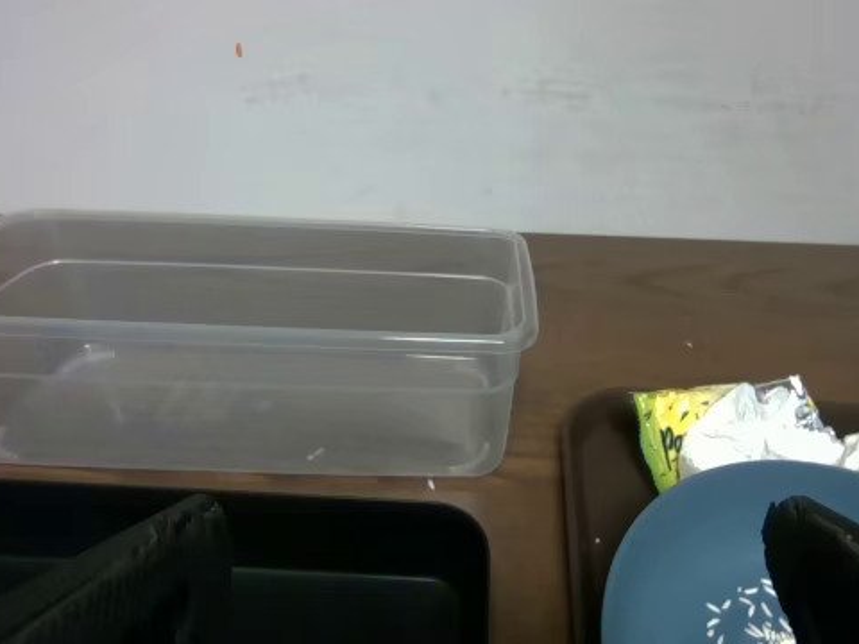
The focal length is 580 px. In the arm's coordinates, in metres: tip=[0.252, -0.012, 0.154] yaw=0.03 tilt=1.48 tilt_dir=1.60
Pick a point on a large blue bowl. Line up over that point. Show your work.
Large blue bowl: at (689, 566)
Spot straight below the gripper: below the image
Gap right in the image ~ 0.096 m
Gap up in the image ~ 0.100 m
Image right, in the arm's axes = (cos(yaw), sin(yaw)) = (cos(0.03), sin(0.03)) = (1.000, 0.030)
Image up, in the arm's axes = (-sin(yaw), cos(yaw)) = (-0.030, 1.000)
Move = gap right * image right + gap up * image up = 0.096 * (1.000, 0.030) + 0.100 * (-0.030, 1.000) = (0.093, 0.103) m
Target = tip + move = (0.252, -0.012) + (0.093, 0.103) = (0.345, 0.091) m
Length of the move = sqrt(0.093**2 + 0.103**2) = 0.139 m
Lined up before moving (within 0.02 m)? 0.139 >= 0.02, so no
